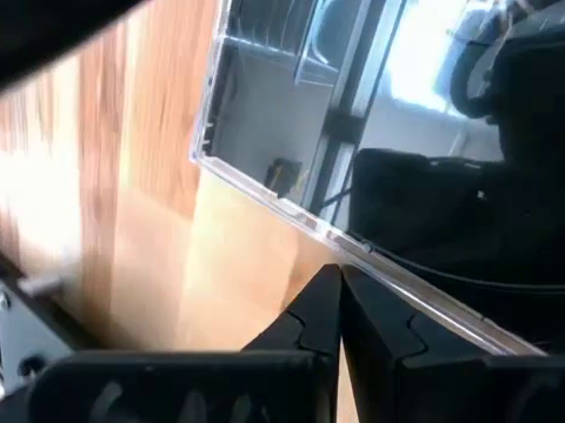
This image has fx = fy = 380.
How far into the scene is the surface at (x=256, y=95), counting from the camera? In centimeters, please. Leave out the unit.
12.6

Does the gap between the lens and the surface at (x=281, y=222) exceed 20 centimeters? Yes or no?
No

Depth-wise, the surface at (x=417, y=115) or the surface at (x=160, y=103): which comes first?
surface at (x=417, y=115)

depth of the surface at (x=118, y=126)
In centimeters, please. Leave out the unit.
16.2

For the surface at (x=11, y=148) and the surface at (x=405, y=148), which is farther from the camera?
surface at (x=11, y=148)

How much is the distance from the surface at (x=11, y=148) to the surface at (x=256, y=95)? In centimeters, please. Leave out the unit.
15.4

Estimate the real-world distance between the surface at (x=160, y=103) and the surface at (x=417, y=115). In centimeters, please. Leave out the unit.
9.7

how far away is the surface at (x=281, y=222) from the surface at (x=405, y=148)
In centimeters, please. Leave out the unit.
4.8

